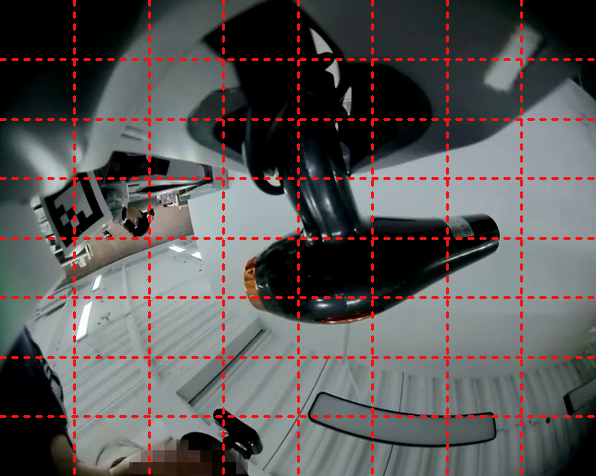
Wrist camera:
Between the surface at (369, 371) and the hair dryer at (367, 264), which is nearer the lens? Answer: the hair dryer at (367, 264)
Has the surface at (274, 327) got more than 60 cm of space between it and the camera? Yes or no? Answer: yes
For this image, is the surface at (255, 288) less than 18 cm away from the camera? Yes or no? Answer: yes
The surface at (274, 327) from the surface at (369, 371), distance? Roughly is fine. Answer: 104 cm
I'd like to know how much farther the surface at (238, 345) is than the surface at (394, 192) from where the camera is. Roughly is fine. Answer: 71 cm
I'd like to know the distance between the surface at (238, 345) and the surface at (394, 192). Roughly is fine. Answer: 188 cm
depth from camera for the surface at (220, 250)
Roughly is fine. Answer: 153 cm
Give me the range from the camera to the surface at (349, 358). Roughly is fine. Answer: 106 cm
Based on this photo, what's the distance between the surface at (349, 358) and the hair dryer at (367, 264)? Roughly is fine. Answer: 150 cm
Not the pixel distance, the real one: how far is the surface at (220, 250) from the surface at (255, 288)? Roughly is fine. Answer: 163 cm
